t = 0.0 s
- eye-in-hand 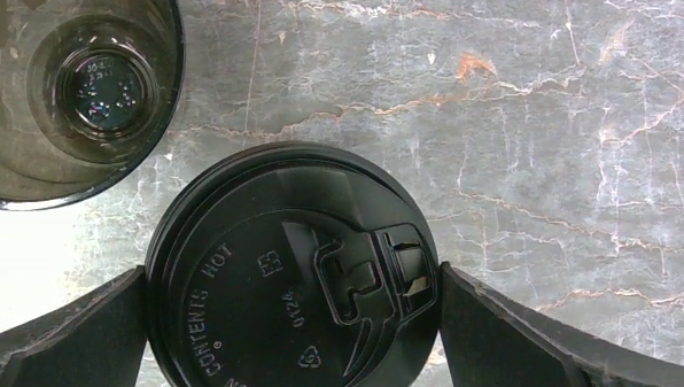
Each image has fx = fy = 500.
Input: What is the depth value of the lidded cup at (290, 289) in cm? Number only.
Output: 13.4
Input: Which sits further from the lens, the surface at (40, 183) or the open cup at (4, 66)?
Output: open cup at (4, 66)
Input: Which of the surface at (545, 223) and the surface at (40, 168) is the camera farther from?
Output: surface at (545, 223)
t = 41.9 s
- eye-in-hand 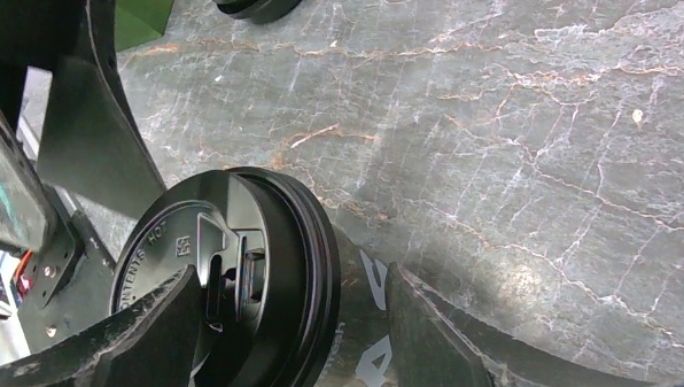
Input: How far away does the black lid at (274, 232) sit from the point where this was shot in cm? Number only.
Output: 13.9
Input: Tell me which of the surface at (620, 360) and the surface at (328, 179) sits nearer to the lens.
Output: surface at (620, 360)
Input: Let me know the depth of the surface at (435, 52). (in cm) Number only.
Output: 25.8
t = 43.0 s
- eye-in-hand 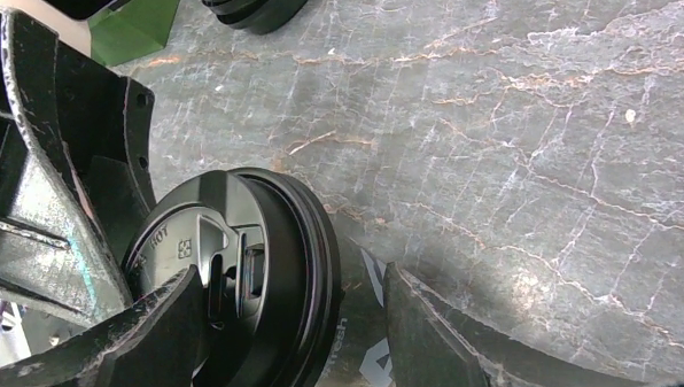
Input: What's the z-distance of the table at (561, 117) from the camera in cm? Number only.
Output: 21.0
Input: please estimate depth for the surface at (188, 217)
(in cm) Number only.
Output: 15.8
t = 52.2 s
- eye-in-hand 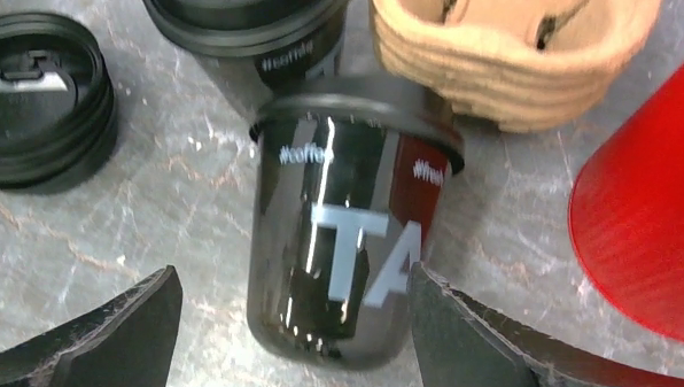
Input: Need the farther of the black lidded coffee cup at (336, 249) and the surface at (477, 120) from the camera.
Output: surface at (477, 120)
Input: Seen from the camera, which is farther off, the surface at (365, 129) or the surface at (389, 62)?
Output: surface at (389, 62)
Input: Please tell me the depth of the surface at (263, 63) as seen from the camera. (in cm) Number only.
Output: 19.4
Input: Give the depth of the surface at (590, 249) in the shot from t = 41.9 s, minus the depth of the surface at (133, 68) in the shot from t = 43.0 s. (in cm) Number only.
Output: -28.3
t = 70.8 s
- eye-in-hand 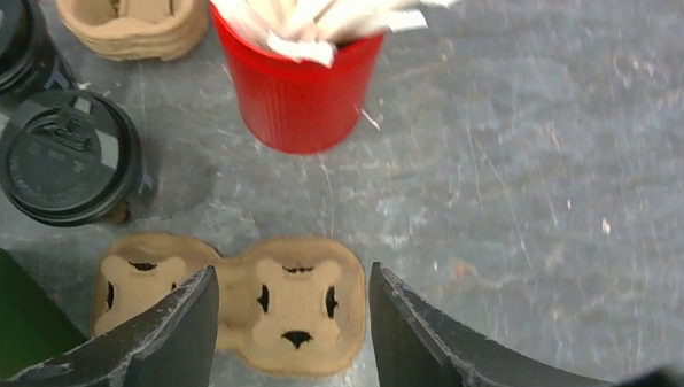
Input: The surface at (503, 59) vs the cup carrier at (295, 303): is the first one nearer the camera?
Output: no
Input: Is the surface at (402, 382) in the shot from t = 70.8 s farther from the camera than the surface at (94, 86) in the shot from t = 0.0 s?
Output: no
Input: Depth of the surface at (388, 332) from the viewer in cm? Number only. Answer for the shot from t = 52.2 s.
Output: 17.9
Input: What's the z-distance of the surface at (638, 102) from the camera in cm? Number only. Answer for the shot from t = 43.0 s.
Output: 19.5
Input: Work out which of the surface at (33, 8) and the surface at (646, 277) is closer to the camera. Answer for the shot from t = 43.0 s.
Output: surface at (646, 277)
